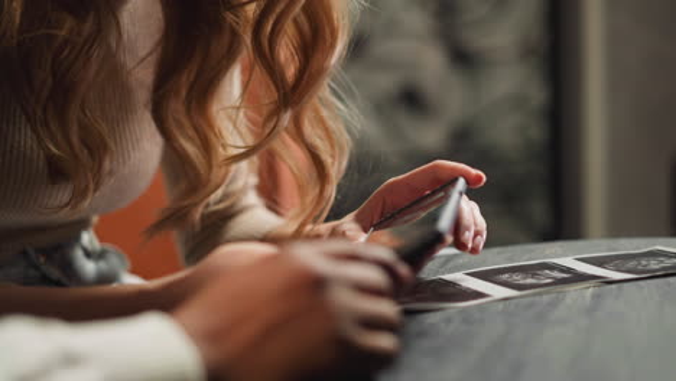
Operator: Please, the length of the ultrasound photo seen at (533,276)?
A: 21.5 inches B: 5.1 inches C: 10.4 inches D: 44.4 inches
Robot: B
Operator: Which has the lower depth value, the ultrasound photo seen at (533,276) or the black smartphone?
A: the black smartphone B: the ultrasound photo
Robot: A
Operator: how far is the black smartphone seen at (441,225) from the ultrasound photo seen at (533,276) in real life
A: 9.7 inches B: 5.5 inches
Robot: A
